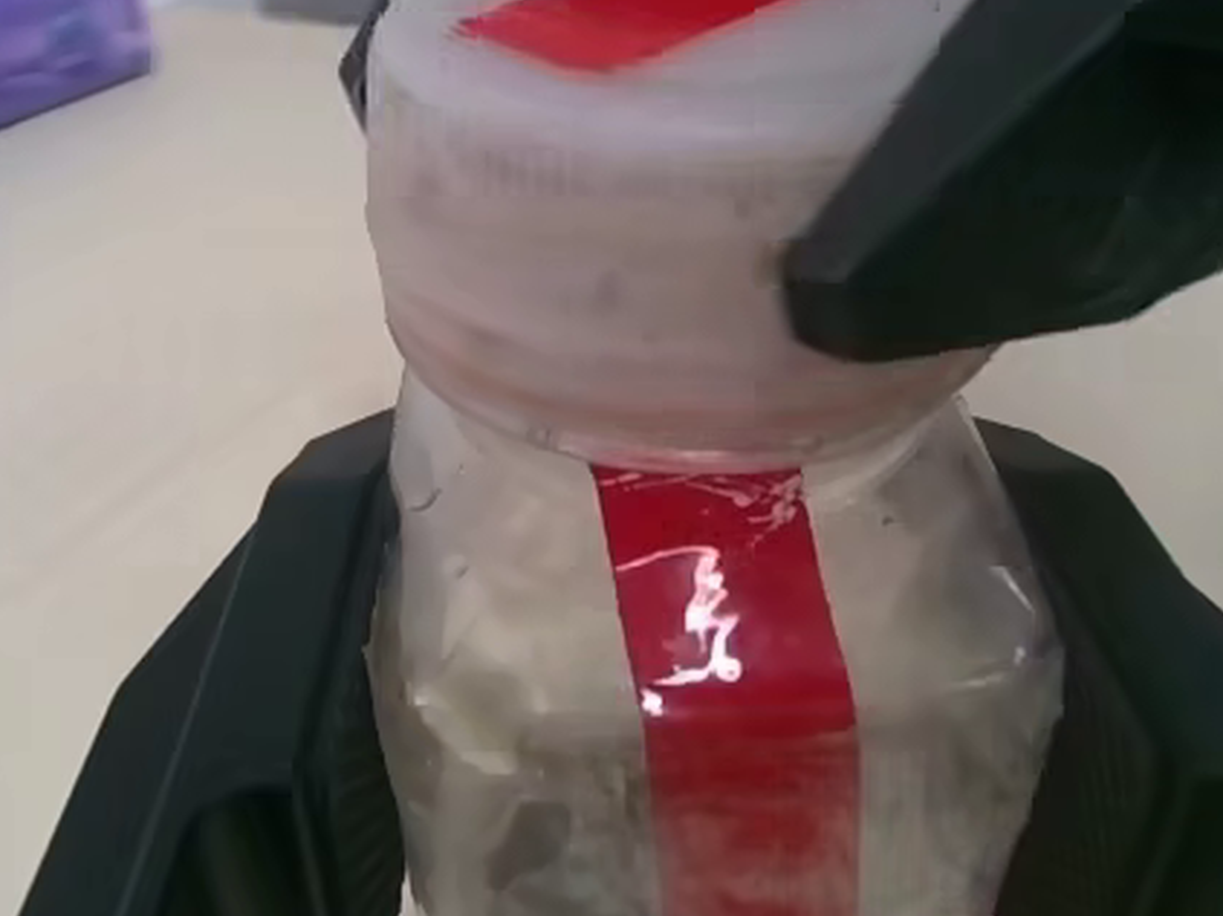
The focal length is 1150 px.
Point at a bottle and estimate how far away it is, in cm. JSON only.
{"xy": [715, 645], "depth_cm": 6.0}
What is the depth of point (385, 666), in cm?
6.7
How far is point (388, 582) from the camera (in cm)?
7.1
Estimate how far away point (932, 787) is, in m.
0.063
